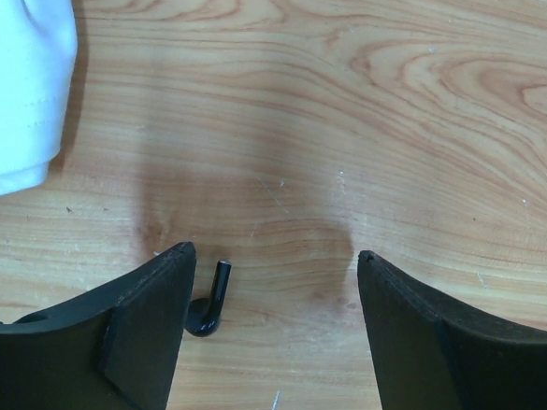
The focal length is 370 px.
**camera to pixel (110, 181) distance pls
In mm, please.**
144 mm

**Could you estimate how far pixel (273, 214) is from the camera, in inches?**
6.1 in

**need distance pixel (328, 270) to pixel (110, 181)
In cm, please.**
9.8 cm

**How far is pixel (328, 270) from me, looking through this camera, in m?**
0.160 m

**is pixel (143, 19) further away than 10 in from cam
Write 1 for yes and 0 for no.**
0

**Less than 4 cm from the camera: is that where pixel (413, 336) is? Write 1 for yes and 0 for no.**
0

